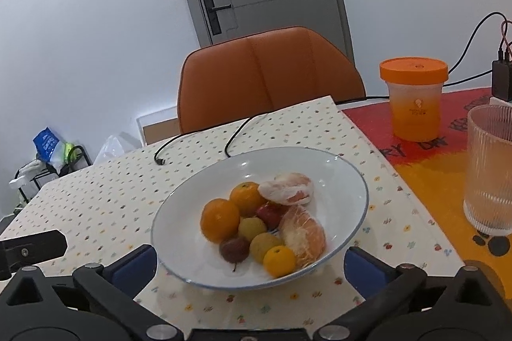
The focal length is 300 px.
Would pushing the dark plum seen at (234, 249) to the left, as seen from the camera, move it toward the orange-lidded cup seen at (414, 99)?
a) no
b) yes
=> a)
Which side edge of the frame is the white bowl seen at (343, 169) closest to: left or right?
a) left
b) right
=> b)
If the photo were rotated 180 degrees, which side of the dark plum seen at (234, 249) would the orange-lidded cup seen at (414, 99) be on, right or left?
a) right
b) left
=> b)
With columns numbered from the right edge, is the column shift that would bring the white bowl seen at (343, 169) to the centre positive or negative?
a) positive
b) negative
=> a)
